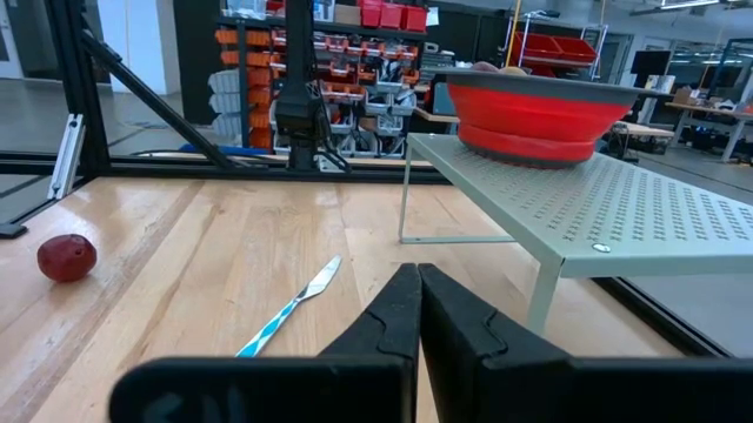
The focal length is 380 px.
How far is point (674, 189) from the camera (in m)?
0.338
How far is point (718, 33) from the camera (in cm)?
481.9
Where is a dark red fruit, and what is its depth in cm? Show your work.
Pixel: (66, 254)
Edges: (67, 235), (67, 281)
Apparent size = 281 - 235 = 46 px
Physical size ~ 4.6 cm
Distance = focal length * physical size / apparent size = 380 * 4.6 / 46 = 38.0 cm
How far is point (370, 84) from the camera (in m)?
2.388
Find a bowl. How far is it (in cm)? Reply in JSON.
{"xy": [537, 119], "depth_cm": 33.1}
